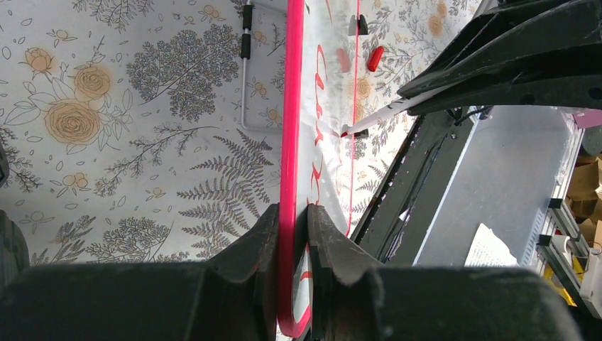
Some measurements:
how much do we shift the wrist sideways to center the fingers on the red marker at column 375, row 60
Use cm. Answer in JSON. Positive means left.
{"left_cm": -10.9}

